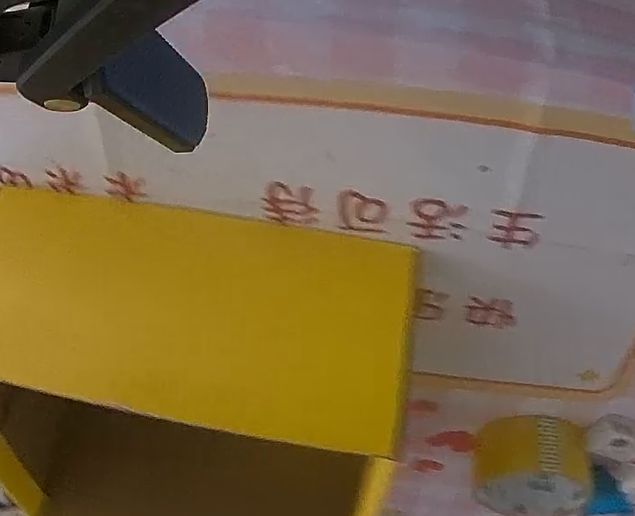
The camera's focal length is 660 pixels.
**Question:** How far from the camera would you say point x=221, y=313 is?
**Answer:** Roughly 11.6 in

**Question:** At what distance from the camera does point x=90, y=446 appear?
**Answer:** Roughly 18.1 in

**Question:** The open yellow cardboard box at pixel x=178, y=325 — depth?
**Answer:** Roughly 11.3 in

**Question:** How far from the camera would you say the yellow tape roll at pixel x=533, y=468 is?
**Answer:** Roughly 15.7 in

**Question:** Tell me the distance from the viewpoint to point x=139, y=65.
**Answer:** Roughly 4.1 in

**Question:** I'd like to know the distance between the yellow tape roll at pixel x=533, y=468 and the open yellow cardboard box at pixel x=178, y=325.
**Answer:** Roughly 9.9 in

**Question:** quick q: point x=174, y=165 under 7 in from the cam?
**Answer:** Nope

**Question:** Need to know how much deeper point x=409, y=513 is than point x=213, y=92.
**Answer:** Roughly 11.2 in

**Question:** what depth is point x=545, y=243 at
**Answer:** Roughly 12.3 in

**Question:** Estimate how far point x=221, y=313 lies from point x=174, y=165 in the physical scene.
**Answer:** Roughly 3.1 in

